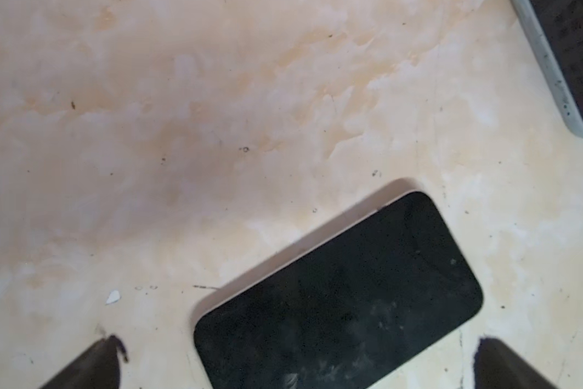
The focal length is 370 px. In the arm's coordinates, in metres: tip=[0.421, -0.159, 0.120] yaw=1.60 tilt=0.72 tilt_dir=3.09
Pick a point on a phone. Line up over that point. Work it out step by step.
Phone: pixel (361, 303)
Going straight down, the gripper lands at: (279, 306)
Gap right in the picture ≈ 0.043 m
Gap up in the picture ≈ 0.002 m
Picture right, in the arm's axes = (cos(yaw), sin(yaw)) = (cos(1.60), sin(1.60)) = (-0.029, 1.000)
Picture up, in the arm's axes = (-sin(yaw), cos(yaw)) = (-1.000, -0.029)
Move = gap right × picture right + gap up × picture up = 0.043 × (-0.029, 1.000) + 0.002 × (-1.000, -0.029) = (-0.003, 0.043) m
Target = tip + move = (0.421, -0.159) + (-0.003, 0.043) = (0.418, -0.116) m
Length of the move = √((-0.003)² + 0.043²) = 0.043 m
Lined up to begin with (within 0.02 m)? 0.043 ≥ 0.02, so no
